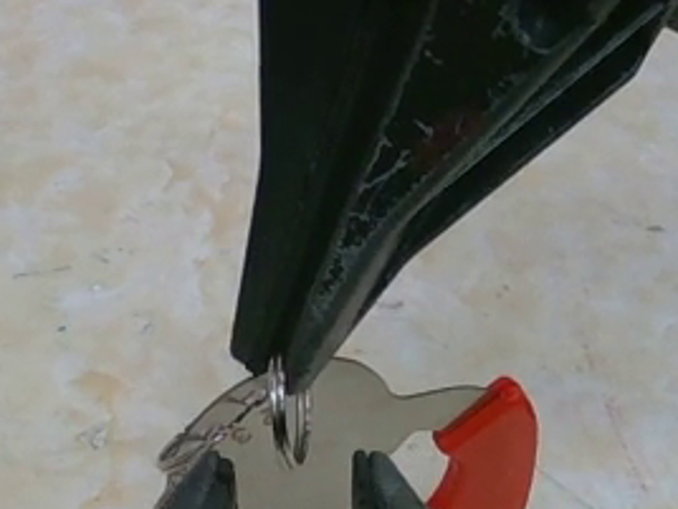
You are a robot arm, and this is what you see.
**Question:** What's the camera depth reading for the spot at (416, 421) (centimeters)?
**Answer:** 18.7 cm

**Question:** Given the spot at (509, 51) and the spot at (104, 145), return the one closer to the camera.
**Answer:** the spot at (509, 51)

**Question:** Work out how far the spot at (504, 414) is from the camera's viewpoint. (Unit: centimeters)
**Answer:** 19.3 cm

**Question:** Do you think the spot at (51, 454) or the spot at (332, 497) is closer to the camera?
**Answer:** the spot at (332, 497)

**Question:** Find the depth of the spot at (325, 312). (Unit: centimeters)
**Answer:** 14.0 cm

